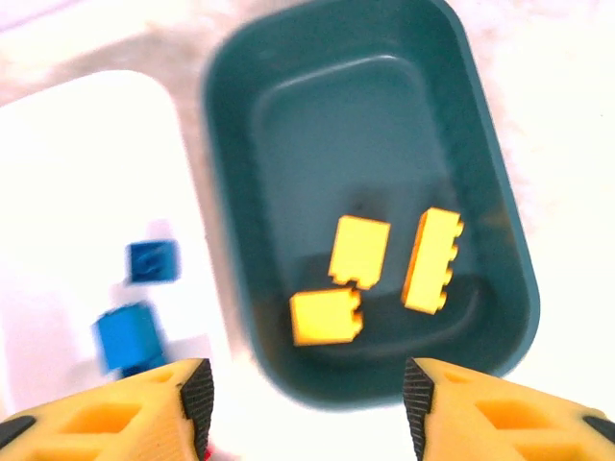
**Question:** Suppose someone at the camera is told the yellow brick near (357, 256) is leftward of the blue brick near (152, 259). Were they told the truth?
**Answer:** no

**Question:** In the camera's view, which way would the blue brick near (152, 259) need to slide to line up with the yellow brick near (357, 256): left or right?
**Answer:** right

